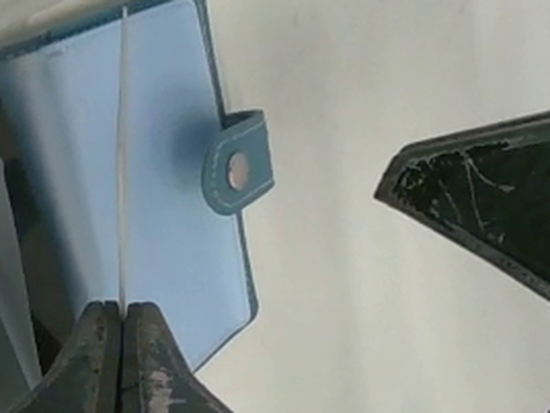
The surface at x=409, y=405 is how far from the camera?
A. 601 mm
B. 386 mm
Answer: B
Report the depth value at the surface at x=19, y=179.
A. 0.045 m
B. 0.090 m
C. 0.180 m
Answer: C
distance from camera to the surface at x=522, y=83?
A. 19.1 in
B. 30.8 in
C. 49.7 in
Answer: A
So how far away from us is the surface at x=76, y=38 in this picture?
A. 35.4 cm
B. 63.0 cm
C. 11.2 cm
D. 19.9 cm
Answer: D
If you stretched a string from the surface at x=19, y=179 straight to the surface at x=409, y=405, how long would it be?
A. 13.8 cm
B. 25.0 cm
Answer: B
